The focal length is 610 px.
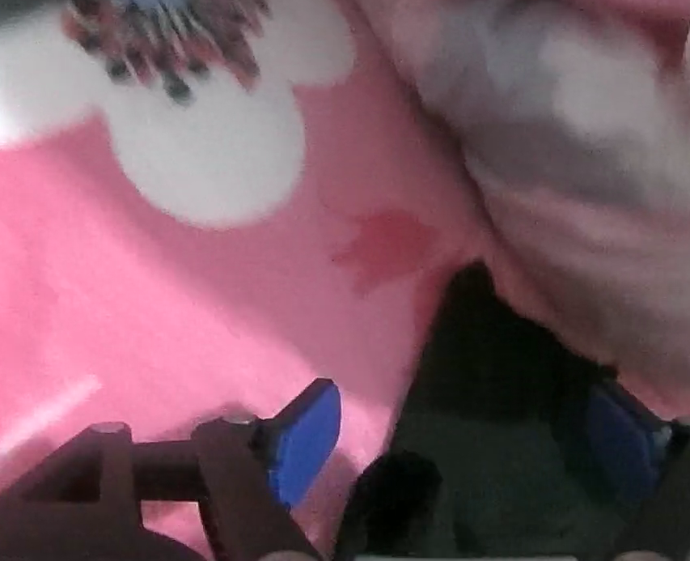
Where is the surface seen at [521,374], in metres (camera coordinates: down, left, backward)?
(0.047, -0.086, -0.287)

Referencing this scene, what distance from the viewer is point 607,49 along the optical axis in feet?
0.73

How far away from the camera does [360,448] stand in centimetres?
20.3

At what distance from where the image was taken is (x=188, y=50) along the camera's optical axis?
0.761ft

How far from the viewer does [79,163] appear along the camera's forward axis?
0.566 ft

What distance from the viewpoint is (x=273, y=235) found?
22.4cm

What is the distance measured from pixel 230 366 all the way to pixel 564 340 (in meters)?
0.23

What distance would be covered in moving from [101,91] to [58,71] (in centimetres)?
1.8

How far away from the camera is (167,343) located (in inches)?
6.66

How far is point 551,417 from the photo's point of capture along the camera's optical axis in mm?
286

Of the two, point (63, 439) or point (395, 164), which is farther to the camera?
point (395, 164)

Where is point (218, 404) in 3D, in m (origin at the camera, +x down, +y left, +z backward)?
(0.036, 0.038, -0.172)

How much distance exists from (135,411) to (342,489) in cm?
7.0

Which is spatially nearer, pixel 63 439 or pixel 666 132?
pixel 63 439

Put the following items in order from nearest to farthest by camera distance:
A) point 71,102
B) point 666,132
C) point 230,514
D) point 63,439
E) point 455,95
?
1. point 230,514
2. point 63,439
3. point 71,102
4. point 666,132
5. point 455,95

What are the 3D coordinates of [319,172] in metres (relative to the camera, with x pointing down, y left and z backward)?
(-0.046, 0.011, -0.260)

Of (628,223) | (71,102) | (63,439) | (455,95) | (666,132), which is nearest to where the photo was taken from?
(63,439)

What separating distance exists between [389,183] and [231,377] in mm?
147

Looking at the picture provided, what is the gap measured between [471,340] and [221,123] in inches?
5.71

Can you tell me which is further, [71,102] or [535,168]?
[535,168]

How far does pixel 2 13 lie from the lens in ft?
0.52

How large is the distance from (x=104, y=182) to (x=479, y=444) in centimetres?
17.3

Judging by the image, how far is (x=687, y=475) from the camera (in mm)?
74
